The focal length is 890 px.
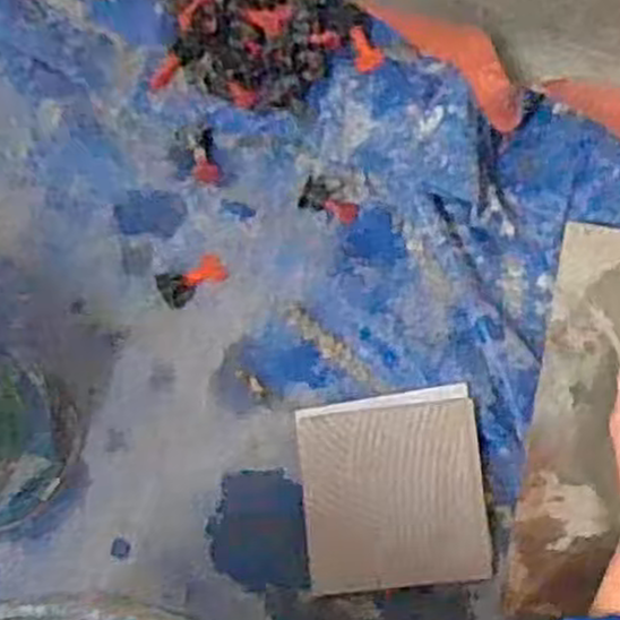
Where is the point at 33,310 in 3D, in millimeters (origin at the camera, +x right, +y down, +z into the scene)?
(-231, 6, 822)

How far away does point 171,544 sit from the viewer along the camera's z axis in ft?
2.458

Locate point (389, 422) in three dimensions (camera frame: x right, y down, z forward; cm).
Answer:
(6.6, 9.3, 73.0)

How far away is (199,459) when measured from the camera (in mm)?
769

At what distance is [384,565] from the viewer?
71.1 centimetres

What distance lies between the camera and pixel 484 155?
0.773 m

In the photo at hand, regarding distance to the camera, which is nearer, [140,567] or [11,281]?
[140,567]

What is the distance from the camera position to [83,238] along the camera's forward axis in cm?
85.2

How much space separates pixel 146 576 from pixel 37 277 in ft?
0.924

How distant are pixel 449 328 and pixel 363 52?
0.261m

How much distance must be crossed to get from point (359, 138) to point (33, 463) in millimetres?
391

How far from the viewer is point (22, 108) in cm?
91.4

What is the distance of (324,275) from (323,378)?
91 millimetres

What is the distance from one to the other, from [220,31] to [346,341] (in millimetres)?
304

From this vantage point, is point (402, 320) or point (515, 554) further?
point (402, 320)

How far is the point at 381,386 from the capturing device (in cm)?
76.5

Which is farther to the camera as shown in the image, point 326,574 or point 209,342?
point 209,342

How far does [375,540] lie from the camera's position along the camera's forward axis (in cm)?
71.7

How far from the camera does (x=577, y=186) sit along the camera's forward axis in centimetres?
77.8

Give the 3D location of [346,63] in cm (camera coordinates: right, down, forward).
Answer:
(3.8, -21.3, 84.8)

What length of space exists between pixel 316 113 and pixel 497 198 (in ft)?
0.592
